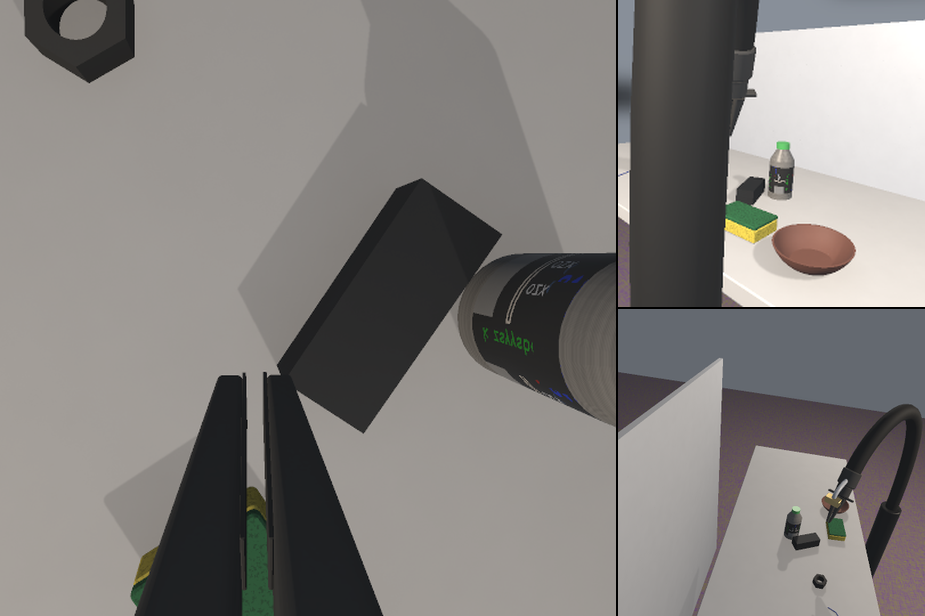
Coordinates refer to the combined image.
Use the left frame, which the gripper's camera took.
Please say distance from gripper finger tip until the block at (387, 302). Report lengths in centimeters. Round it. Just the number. 12
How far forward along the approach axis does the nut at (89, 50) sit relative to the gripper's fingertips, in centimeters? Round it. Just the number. 15
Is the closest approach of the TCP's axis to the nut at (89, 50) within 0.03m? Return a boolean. false
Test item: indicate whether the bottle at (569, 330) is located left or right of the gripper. right
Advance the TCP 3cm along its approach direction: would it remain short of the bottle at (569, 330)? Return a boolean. true
